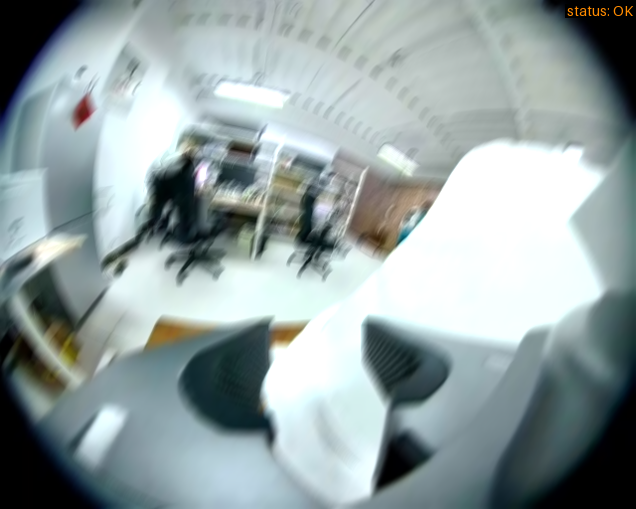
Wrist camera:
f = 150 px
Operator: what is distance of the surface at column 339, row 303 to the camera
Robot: 1.39 metres
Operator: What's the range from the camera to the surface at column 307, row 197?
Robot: 1.66 metres
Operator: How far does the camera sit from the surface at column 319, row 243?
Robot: 1.69 metres
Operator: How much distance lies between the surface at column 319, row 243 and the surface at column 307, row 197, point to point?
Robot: 0.56 metres
